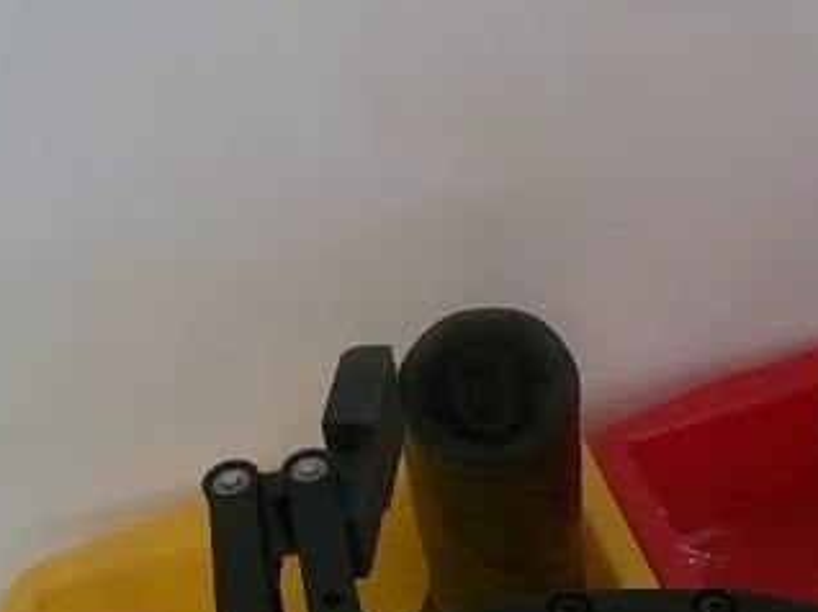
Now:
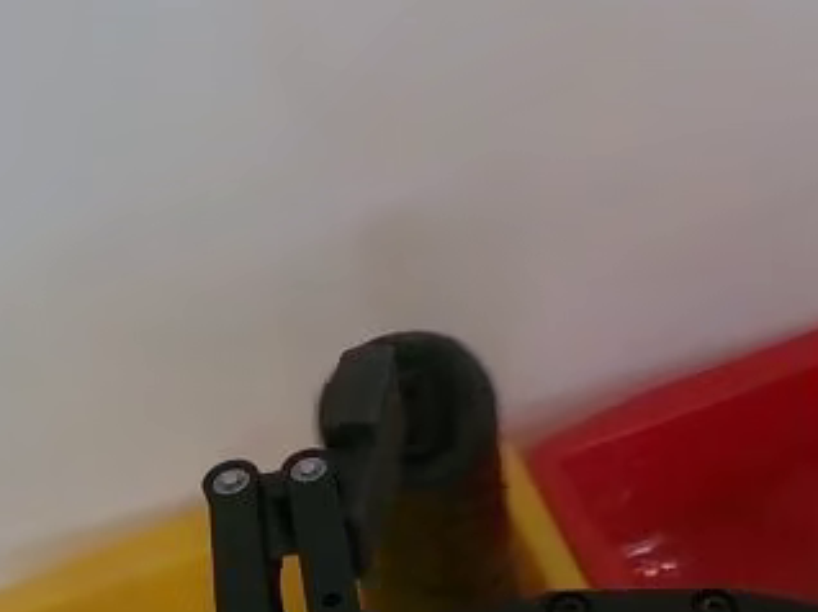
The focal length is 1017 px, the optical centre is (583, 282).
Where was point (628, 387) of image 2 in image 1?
[695, 375]
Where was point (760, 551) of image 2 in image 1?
out of view
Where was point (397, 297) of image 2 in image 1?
[471, 274]
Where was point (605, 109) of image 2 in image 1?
[688, 92]
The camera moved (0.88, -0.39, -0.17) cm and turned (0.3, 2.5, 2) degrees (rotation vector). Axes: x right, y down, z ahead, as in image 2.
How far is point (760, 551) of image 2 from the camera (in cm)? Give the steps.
Same point in image 1: out of view, so can't triangulate
Depth ≈ 39.3 cm
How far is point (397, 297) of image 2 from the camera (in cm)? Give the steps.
Same point in image 1: (471, 274)
Lens distortion: small
With the camera's turn undone = (471, 274) rotated by (-0.3, -2.5, -2) degrees = (426, 284)
Disparity in x = 426 - 397 = 29 px
Pixels from centre = 426 - 583 = -157 px
Depth = (focal length × move right - pixels from centre × move ahead) / disparity = (1017 × 0.88 - (-157) × (-0.17)) / 29 = (894.96 - 26.69) / 29 = 868.27 / 29 = 29.9 cm
